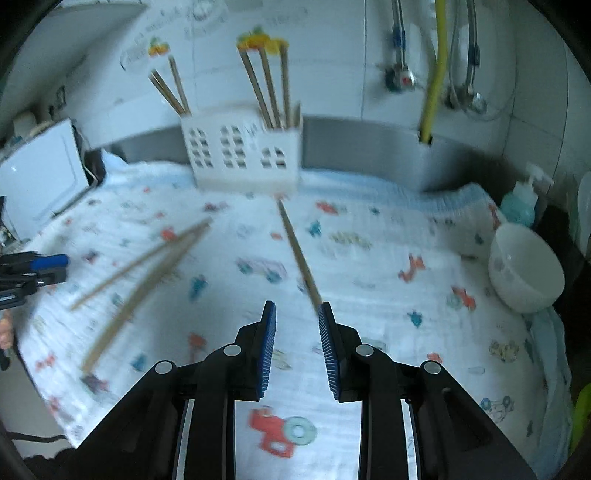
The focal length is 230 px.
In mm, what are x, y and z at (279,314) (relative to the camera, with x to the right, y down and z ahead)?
(-14, 56, 195)

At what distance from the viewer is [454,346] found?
15.8 cm

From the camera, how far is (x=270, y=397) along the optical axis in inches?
5.50

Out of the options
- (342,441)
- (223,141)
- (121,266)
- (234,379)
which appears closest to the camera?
(234,379)

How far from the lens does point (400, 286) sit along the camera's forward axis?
21.4 centimetres

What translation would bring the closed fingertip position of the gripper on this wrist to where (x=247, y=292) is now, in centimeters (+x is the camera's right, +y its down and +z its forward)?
(-4.7, 0.3, 8.4)

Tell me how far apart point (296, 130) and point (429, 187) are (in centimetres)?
28.3

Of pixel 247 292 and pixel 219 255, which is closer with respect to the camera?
pixel 247 292

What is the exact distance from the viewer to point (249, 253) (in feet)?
0.831

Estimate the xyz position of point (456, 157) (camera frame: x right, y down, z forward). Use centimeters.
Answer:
(30.7, -17.8, 32.4)

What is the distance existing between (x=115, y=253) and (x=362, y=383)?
0.341m

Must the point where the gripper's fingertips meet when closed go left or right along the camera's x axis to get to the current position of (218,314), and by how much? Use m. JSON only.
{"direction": "left", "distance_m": 0.071}

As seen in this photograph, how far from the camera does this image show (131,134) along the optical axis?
0.426m

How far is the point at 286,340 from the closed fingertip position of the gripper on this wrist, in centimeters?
6.0

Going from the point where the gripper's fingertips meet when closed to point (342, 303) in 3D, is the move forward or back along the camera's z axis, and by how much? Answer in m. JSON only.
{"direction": "forward", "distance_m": 0.074}

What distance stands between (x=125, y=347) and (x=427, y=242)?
0.369 m

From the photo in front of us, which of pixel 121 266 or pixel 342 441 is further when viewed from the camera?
pixel 121 266

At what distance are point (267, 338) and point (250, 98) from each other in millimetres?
428

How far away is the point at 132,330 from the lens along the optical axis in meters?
0.171

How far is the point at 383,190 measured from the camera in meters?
0.377

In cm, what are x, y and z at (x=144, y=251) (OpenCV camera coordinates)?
(-19.9, 0.0, 25.6)

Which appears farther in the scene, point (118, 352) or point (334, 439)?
point (118, 352)

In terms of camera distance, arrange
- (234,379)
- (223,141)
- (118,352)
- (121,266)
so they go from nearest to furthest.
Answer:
(234,379), (118,352), (121,266), (223,141)

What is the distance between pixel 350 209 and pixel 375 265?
0.373 feet

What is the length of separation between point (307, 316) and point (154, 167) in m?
0.480

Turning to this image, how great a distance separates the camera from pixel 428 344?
0.164 meters

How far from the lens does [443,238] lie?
27.2 cm
